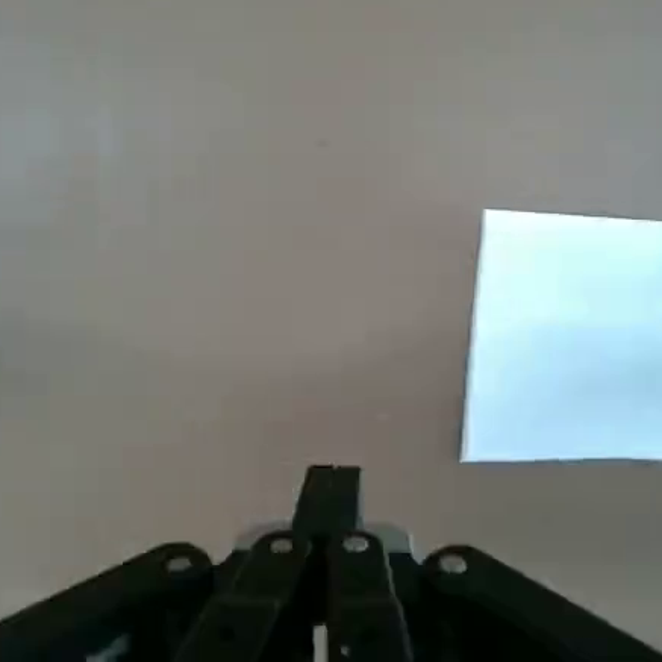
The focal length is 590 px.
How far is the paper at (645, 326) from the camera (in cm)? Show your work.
Real size ~ 20.6 cm
Edge pixels: (637, 458), (653, 222)
Size in pixels = sqrt((653 - 637)**2 + (458 - 222)**2) = 237 px
Depth = focal length * real size / size in pixels = 590 * 20.6 / 237 = 51.3 cm
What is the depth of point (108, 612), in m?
0.090
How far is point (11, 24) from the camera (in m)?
0.393
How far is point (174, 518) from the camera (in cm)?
48.0
